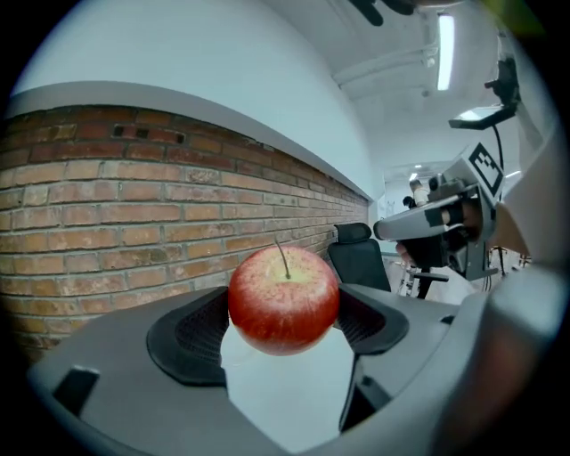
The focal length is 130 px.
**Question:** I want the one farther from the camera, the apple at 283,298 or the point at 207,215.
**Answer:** The point at 207,215 is farther.

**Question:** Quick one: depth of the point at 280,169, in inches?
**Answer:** The point at 280,169 sits about 24.0 in away.

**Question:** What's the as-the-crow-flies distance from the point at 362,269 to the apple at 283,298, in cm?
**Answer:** I get 99.1 cm.

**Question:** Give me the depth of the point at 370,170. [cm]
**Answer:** The point at 370,170 sits about 210.3 cm away.

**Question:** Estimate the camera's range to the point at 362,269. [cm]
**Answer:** Maybe 84.1 cm.

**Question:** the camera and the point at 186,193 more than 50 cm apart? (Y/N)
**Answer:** N.

